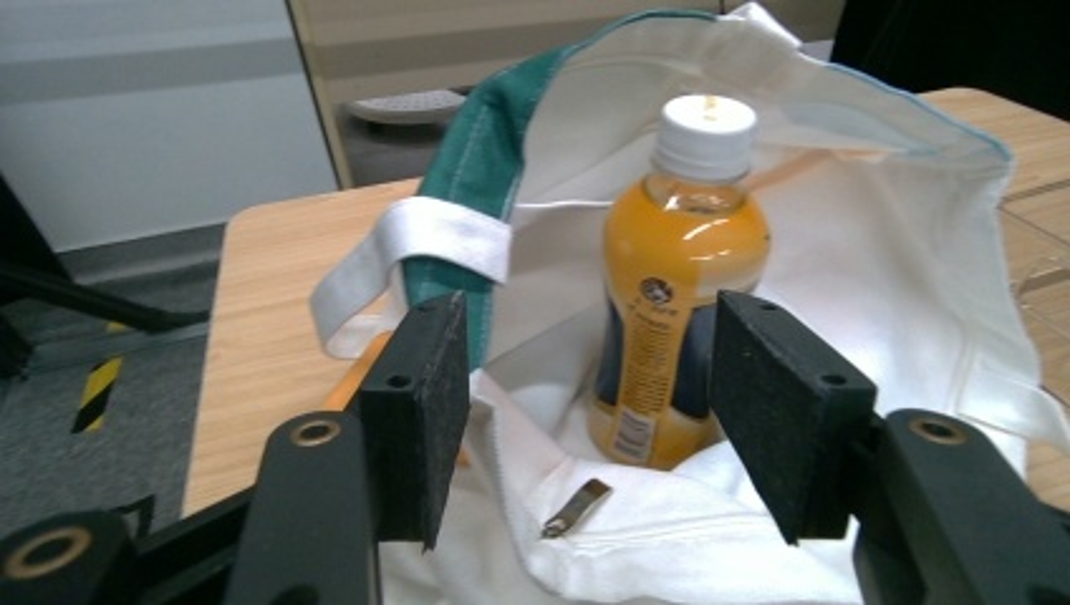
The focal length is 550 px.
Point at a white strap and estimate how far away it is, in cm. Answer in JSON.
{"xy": [425, 228], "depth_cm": 18.3}
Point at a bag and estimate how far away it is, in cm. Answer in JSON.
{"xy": [879, 177], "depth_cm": 29.1}
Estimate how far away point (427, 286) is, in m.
0.183
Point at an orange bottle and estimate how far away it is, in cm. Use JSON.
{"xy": [685, 245], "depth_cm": 18.1}
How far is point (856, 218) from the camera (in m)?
0.307
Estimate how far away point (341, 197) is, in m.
0.454
